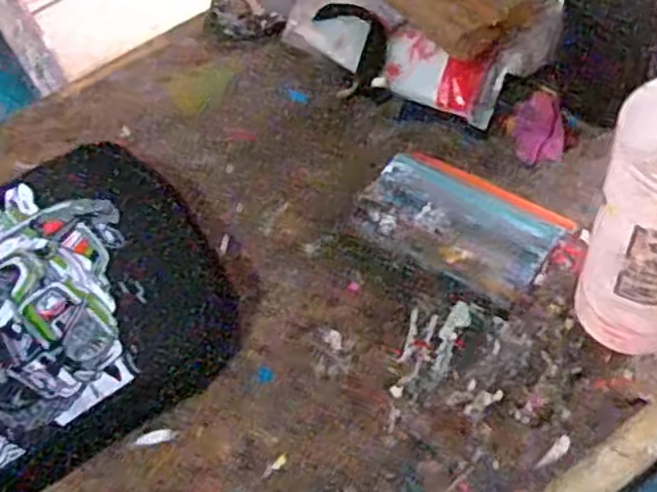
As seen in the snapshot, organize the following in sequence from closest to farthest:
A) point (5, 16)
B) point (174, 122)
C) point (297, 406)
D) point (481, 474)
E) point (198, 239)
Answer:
point (481, 474), point (297, 406), point (198, 239), point (174, 122), point (5, 16)

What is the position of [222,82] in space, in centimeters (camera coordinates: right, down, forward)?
(-10.5, -16.2, 77.7)

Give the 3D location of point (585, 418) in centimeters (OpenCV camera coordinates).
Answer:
(18.4, 12.3, 53.1)

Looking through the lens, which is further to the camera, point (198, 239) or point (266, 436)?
point (198, 239)

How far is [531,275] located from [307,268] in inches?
7.15

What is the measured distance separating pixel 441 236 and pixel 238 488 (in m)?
0.244

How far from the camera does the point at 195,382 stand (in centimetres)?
58.6

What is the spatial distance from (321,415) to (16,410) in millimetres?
221

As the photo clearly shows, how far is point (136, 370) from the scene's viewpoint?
57.6 centimetres

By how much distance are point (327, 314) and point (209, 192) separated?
16.5 cm

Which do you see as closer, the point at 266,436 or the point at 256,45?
the point at 266,436

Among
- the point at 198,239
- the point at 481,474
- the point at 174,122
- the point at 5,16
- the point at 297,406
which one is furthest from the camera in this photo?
the point at 5,16

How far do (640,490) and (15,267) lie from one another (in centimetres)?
50.3

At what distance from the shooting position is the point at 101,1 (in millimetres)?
1654

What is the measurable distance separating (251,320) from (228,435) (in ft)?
0.304

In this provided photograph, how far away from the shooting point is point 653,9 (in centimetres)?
57.7

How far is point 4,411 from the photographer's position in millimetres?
564

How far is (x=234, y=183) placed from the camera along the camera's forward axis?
27.24 inches

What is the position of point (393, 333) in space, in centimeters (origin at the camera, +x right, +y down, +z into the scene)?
(5.1, 6.8, 59.0)

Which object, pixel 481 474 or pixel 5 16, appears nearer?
pixel 481 474

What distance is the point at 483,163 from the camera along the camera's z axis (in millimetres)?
671

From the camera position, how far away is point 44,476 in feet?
1.827

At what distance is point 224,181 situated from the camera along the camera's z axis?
0.695 m
